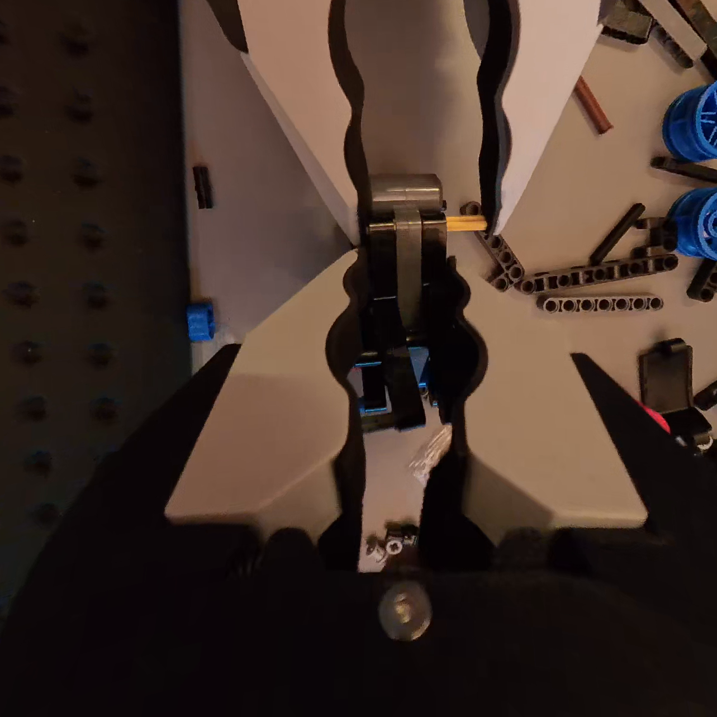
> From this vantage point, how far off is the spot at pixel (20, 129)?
approx. 15.4 centimeters
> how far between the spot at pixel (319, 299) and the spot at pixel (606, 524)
approx. 7.3 centimeters
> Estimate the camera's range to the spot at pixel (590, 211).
approx. 17.7 centimeters
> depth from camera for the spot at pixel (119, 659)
approx. 5.3 centimeters
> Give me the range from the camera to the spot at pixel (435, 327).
approx. 14.1 centimeters
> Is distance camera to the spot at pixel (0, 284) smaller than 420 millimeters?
yep
